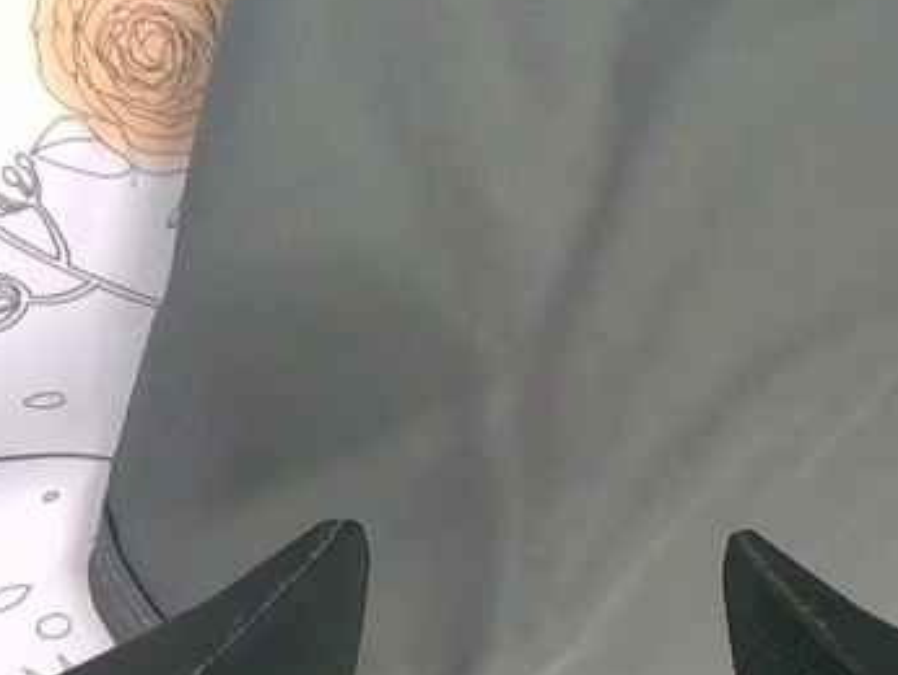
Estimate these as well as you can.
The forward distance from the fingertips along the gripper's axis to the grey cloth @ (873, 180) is 10.5cm.
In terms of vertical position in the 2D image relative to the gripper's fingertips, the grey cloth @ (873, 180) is further up.
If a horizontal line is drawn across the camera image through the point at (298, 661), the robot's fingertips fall above it.
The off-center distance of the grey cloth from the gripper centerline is 7.4cm right.
